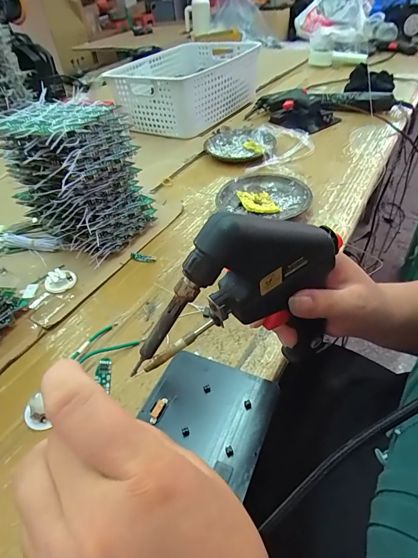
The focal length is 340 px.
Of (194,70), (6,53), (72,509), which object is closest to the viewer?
(72,509)

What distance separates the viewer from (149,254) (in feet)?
1.605

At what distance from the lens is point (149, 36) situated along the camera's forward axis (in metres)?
2.006

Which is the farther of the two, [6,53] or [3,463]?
[6,53]

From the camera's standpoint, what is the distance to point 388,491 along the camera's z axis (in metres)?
0.189

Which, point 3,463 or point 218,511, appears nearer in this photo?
point 218,511

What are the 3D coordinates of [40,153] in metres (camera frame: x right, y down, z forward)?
(-0.197, -0.147, 0.396)

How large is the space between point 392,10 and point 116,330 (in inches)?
59.01

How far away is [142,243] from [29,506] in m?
0.409

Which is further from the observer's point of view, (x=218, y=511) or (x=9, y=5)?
(x=9, y=5)

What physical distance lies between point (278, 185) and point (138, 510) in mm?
541

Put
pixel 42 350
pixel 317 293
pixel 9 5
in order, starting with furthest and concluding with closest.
pixel 9 5, pixel 42 350, pixel 317 293

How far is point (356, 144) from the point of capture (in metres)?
0.717

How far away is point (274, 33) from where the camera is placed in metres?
1.392

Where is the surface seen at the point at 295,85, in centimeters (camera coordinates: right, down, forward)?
(27.1, -60.9, 106.0)

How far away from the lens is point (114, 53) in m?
2.113

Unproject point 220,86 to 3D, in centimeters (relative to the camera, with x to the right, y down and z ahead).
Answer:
(2.6, -44.1, 77.2)

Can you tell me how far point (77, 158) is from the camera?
0.390 m

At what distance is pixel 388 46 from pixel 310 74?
31.2 centimetres

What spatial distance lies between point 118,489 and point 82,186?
387 millimetres

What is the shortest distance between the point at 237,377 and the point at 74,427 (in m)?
0.232

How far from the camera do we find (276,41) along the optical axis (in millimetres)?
1387

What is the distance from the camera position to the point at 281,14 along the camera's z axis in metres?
1.378
